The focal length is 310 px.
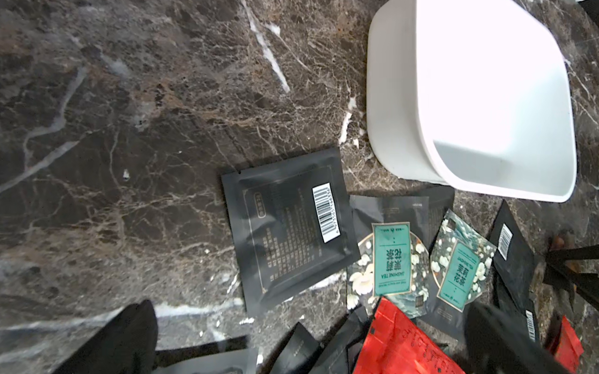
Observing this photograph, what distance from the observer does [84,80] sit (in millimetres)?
155

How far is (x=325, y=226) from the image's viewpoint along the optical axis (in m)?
0.220

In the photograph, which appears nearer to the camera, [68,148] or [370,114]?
[68,148]

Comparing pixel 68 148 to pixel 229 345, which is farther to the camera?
pixel 229 345

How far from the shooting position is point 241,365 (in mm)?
189

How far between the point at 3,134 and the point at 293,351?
18.1 centimetres

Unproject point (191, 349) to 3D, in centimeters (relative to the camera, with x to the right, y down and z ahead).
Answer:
(-5.5, 7.8, 18.0)

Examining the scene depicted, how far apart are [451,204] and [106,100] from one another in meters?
0.278

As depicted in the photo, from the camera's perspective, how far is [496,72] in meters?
0.339

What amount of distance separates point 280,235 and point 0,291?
0.125m

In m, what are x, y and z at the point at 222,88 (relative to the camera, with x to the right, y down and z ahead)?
(-0.046, -0.056, 0.188)

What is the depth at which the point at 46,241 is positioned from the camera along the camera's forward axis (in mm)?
149

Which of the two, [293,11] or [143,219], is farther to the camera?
[293,11]

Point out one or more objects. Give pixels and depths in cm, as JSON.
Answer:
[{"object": "storage box wall", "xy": [393, 86], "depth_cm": 20.6}, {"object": "black barcoded sachet", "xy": [290, 228], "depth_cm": 20.5}]

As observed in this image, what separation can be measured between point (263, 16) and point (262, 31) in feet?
0.033

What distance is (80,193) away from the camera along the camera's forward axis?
0.155 meters

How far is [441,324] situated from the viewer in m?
0.285

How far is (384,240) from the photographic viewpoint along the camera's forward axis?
0.801 ft
